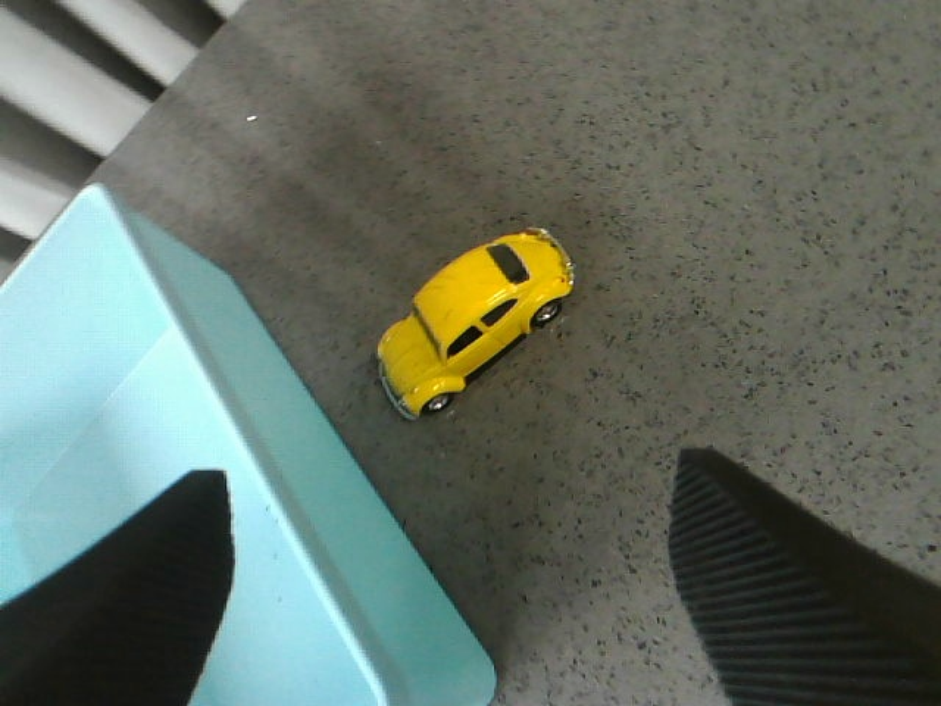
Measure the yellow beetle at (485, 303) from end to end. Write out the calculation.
Real size: about 11.2 cm
Opposite edges: (384, 387), (558, 244)
Size in pixels = sqrt((558 - 384)^2 + (387 - 244)^2) = 225 px
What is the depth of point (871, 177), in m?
0.302
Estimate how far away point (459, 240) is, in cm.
39.2
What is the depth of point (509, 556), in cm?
32.2
